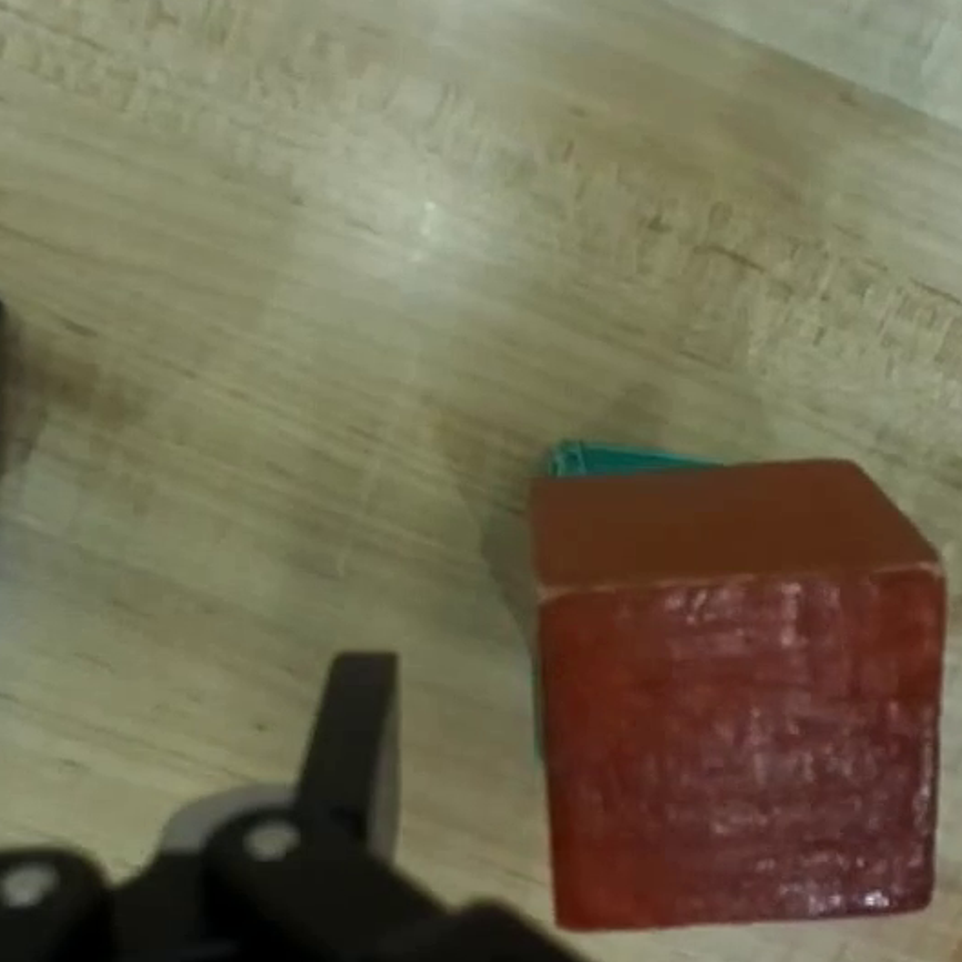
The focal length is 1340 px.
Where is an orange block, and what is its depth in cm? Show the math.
Position in the image: (738, 736)
Endpoints: (534, 703), (942, 685)
Size in the image = √((942 - 534)² + (703 - 685)²) = 408 px
Actual size ≈ 5.2 cm
Depth = focal length · actual size / size in the image = 1340 · 5.2 / 408 = 17.1 cm
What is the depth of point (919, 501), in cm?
25.9
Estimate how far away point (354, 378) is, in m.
0.249
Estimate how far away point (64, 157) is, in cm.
23.5
